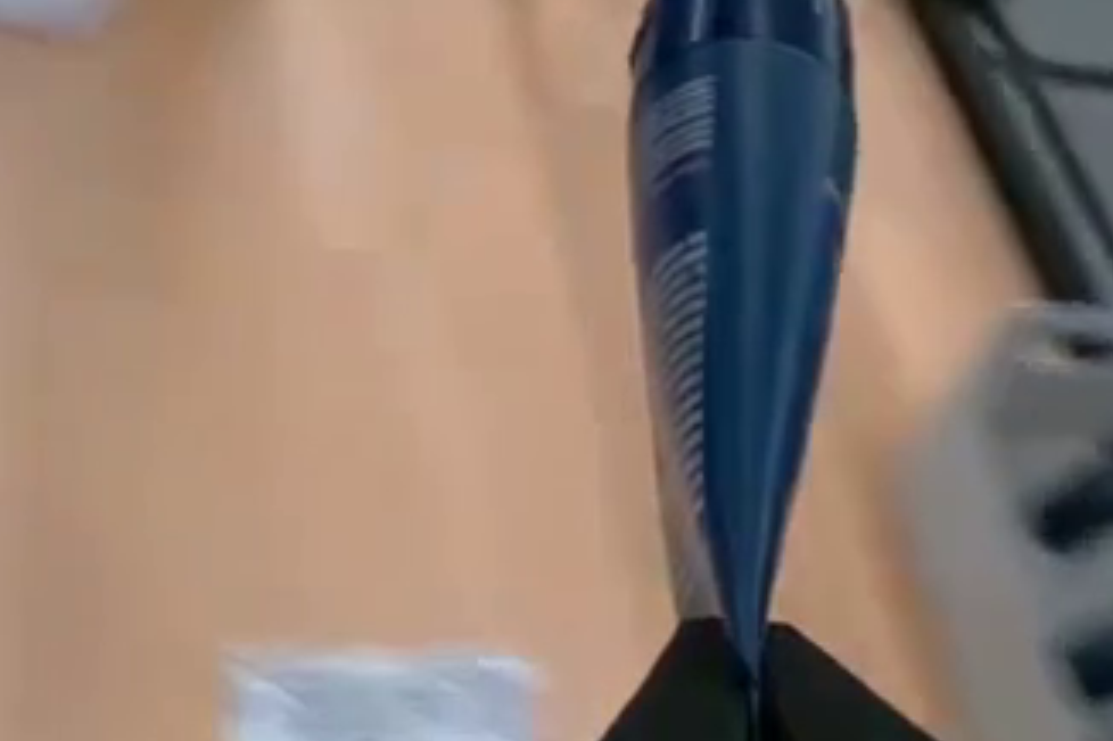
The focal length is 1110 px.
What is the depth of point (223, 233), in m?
0.39
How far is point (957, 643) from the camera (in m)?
0.40
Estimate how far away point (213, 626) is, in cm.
32.3
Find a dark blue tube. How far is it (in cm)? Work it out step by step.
Location: (742, 42)
Endpoints: (638, 303), (829, 309)
Size in the image = sqrt((829 - 638)**2 + (309 - 303)**2) = 191 px
Physical size ~ 2.1 cm
Depth = focal length * physical size / size in the image = 1110 * 2.1 / 191 = 12.2 cm
